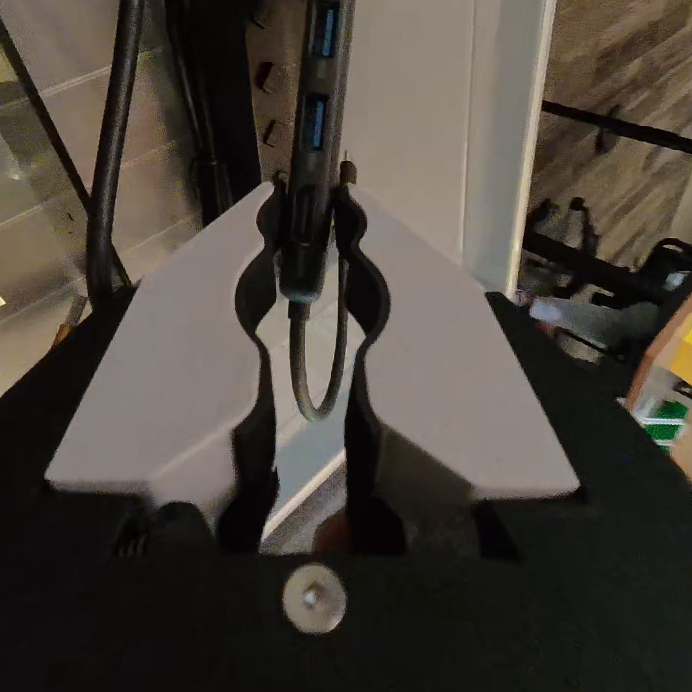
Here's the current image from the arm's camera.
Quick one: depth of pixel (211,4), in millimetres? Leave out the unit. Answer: 140
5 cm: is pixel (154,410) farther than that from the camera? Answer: Yes.
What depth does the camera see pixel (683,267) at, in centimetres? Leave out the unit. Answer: 237.2
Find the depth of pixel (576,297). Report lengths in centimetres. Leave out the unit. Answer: 292.2
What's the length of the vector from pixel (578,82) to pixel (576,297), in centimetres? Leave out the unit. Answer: 122.6
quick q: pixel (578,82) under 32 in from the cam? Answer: No.
